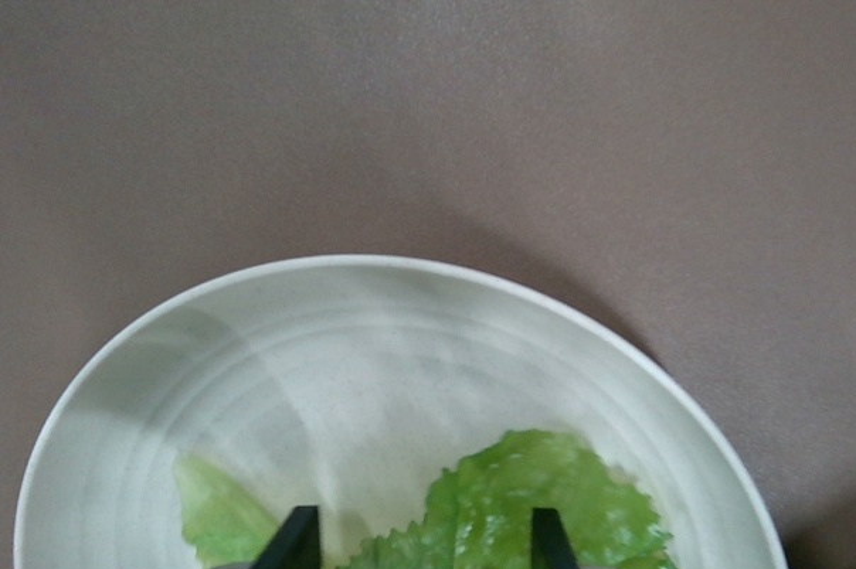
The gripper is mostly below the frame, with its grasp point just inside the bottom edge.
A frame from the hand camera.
How far should you strafe to line up with the plate located at column 425, row 266?
Answer:
0.2 centimeters to the right
Where is the plate located at column 425, row 266 vertically relative to where my hand is pointing, in the wrist camera image?
Answer:
8.4 centimeters up
Relative to the gripper, is the lettuce located at column 489, row 559 on the left?
Answer:
no
Camera distance of the plate located at column 425, row 266?
Answer:
14.2 centimeters
